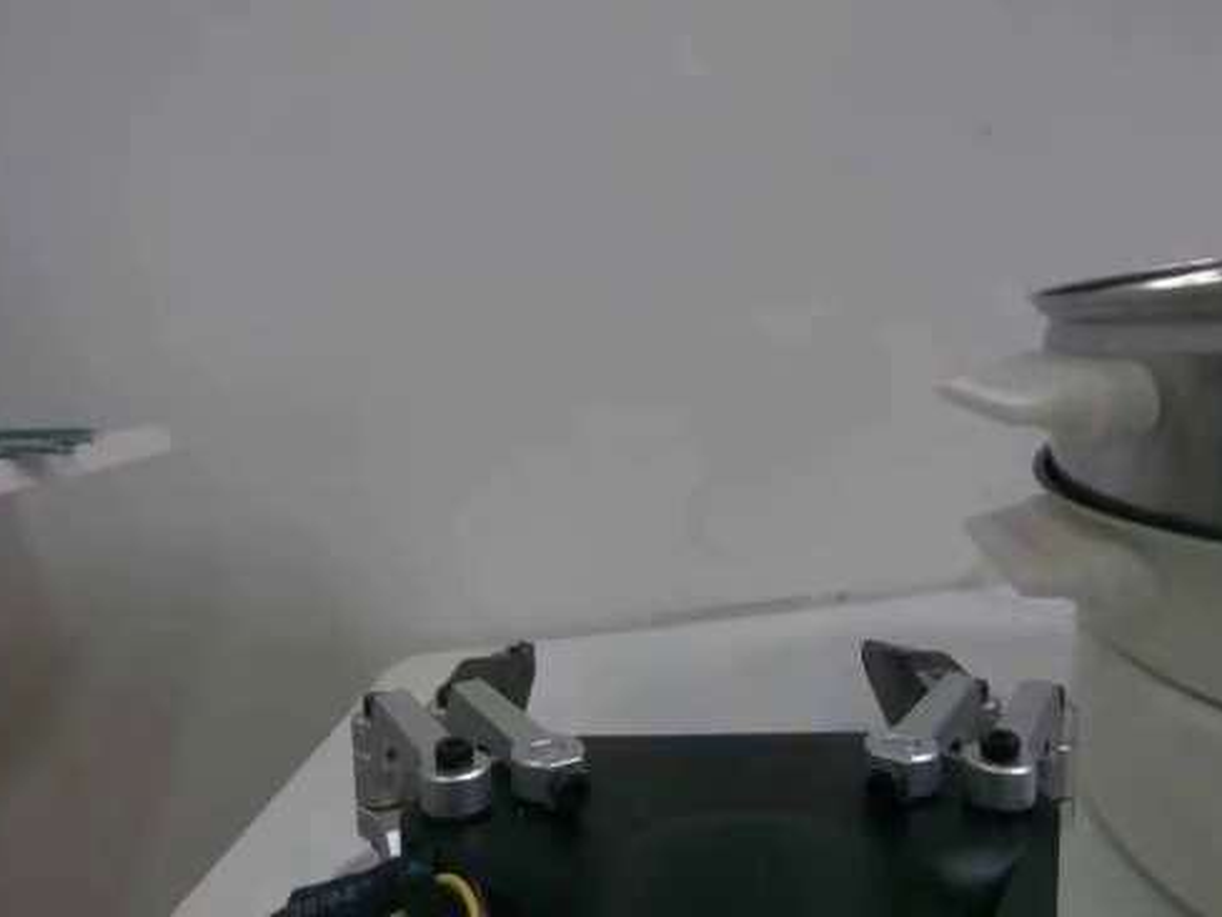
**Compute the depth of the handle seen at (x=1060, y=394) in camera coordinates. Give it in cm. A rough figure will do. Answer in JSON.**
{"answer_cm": 27}

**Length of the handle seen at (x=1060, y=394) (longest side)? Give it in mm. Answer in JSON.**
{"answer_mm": 79}

